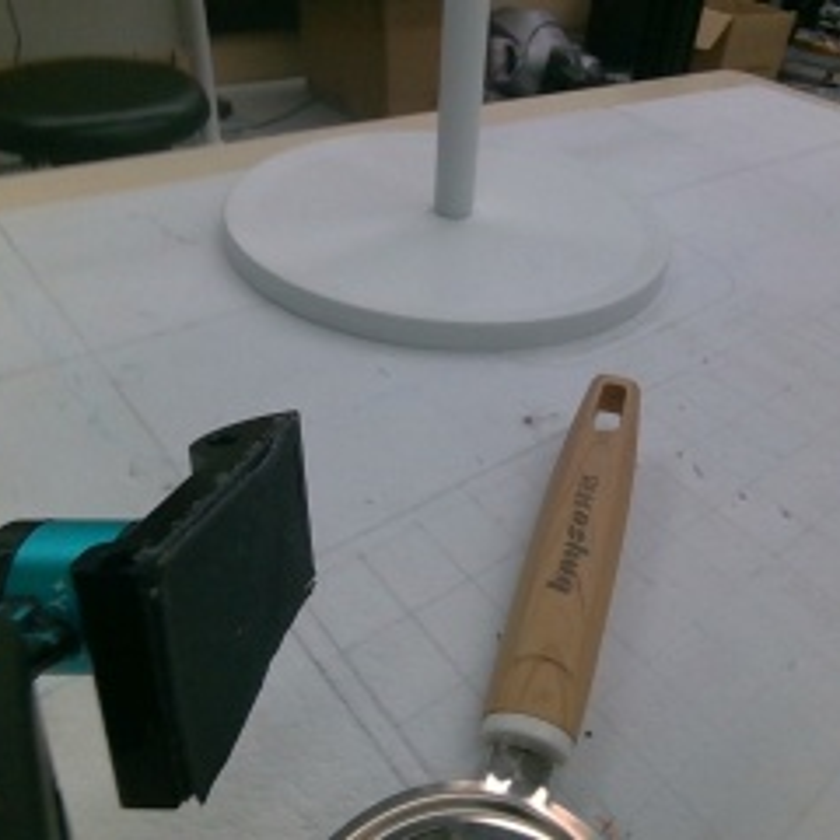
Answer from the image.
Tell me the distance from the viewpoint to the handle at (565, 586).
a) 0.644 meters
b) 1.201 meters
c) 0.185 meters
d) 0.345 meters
c) 0.185 meters
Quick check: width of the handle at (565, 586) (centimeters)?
2.2 centimeters.
